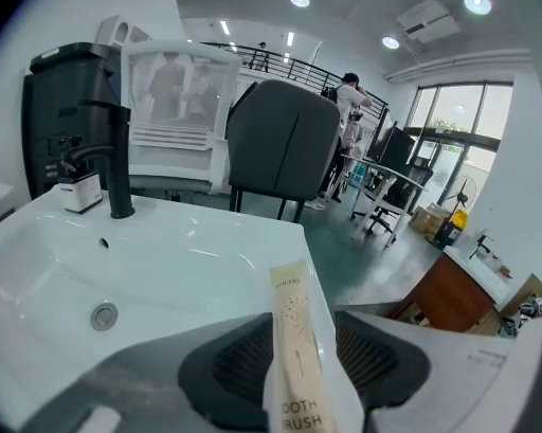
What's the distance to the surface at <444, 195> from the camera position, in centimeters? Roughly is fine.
230 cm
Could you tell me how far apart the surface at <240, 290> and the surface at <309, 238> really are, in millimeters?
1092 mm
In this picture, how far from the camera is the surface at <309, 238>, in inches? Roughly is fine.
48 in
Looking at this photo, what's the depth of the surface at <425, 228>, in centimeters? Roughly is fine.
218 cm
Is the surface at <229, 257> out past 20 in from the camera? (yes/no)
No
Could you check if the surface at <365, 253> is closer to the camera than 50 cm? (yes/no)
No
